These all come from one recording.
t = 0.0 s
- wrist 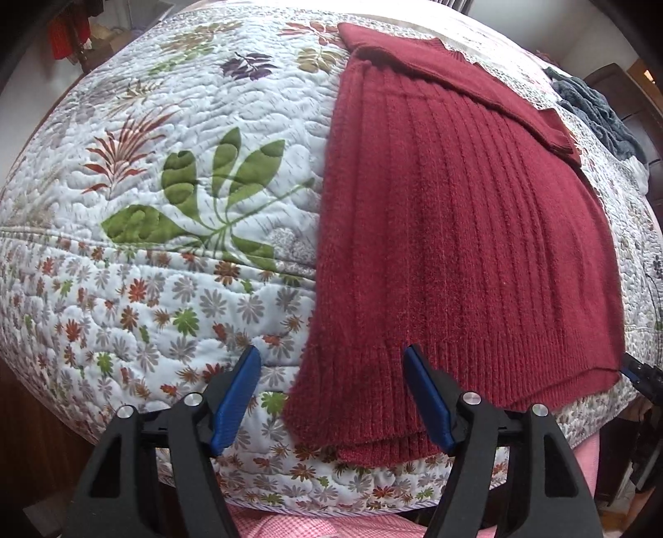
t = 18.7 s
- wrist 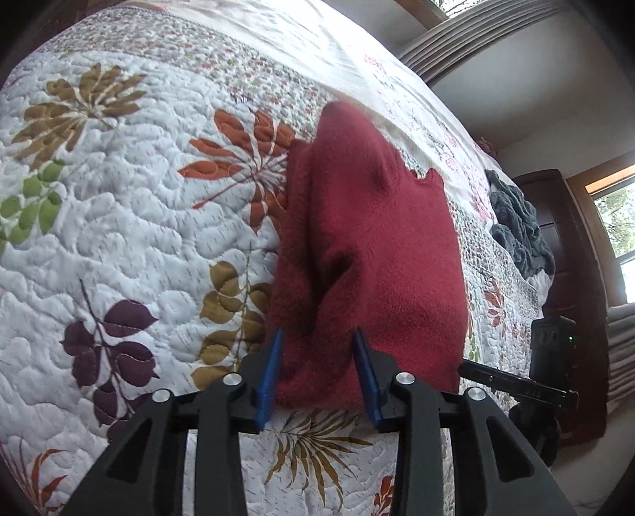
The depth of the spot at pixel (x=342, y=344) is 0.133 m.
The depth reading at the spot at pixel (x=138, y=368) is 0.092 m.
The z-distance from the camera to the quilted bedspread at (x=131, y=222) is 0.111 m.
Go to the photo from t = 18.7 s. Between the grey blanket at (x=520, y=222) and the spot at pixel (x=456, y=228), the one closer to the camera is the spot at pixel (x=456, y=228).
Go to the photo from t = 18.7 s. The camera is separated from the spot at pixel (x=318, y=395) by 0.133 m.
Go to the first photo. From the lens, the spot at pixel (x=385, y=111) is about 0.181 m away.
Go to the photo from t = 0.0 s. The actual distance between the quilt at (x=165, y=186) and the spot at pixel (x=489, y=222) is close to 0.235 m.
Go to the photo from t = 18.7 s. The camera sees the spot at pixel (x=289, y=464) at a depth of 0.130 m.
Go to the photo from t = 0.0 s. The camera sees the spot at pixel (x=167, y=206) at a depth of 0.121 m.
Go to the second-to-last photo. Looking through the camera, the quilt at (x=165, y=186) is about 0.127 m away.
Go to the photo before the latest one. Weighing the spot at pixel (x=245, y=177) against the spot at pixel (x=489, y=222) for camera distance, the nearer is the spot at pixel (x=245, y=177).
